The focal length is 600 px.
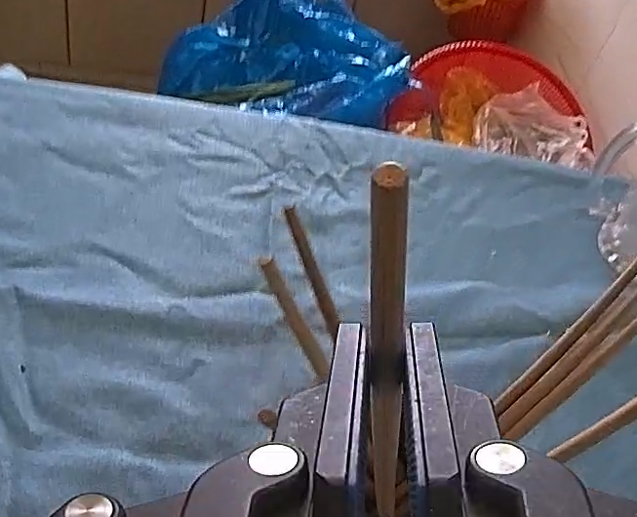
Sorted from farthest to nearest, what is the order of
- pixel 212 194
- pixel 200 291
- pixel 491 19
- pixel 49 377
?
pixel 491 19, pixel 212 194, pixel 200 291, pixel 49 377

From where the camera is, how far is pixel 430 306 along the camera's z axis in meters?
0.44

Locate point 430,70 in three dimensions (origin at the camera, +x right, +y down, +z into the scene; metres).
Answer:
(0.169, -0.286, 0.873)

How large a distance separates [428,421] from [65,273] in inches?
14.08

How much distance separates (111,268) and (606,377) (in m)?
0.38

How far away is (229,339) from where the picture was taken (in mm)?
391

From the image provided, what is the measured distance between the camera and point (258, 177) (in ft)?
1.59

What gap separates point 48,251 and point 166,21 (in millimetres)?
1160

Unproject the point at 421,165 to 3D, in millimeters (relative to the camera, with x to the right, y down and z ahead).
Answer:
(94, -84, 534)

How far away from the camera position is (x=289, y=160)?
1.649 ft

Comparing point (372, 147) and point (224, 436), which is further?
point (372, 147)

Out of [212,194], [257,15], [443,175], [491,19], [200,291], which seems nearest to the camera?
[200,291]

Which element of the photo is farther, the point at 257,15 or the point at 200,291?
the point at 257,15

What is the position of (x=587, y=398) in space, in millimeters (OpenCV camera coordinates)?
(200, 111, 414)

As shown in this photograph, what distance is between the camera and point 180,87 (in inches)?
29.53

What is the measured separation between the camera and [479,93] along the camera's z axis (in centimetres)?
90.4

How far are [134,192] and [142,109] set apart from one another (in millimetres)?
96

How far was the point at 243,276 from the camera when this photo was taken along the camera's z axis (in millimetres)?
423

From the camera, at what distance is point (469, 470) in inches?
3.12

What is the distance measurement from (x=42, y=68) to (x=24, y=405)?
1.43 metres

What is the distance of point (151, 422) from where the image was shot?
13.58 inches

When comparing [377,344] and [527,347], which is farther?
[527,347]

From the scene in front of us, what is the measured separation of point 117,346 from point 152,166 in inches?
6.38
